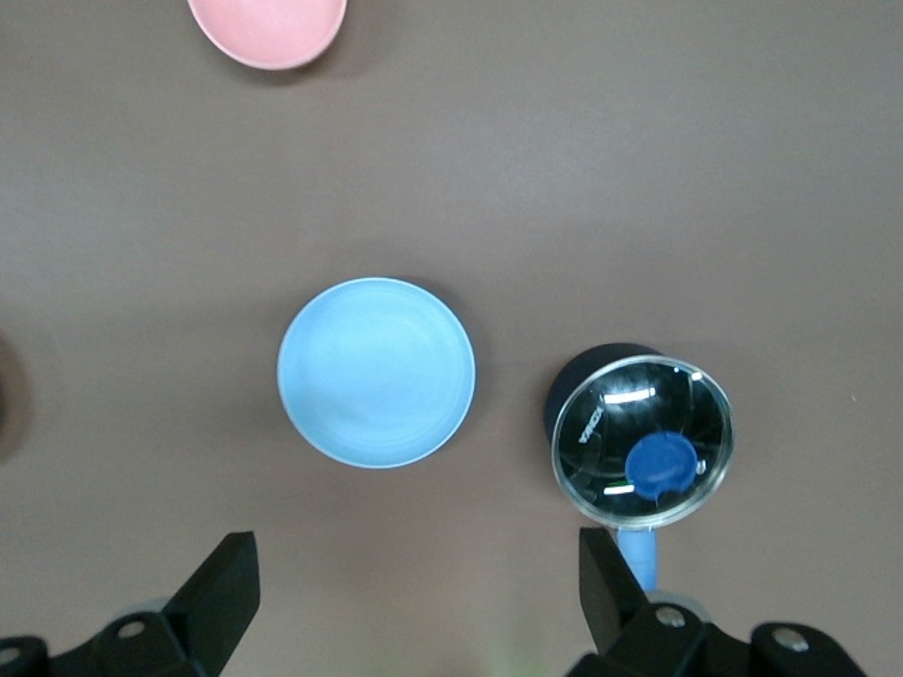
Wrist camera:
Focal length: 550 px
- Which direction and how far sideways to align the fingertips with the blue plate located at (377, 367) in cm? Answer in a sentence.
- To be in line with the blue plate located at (377, 367), the fingertips should slide 6.7 centimetres left.
- How far away along the pointing direction is the blue plate located at (377, 367) from the gripper fingertips in cm? Answer in a sentence.
- The axial distance from the jaws to the blue plate located at (377, 367) is 41.1 centimetres.
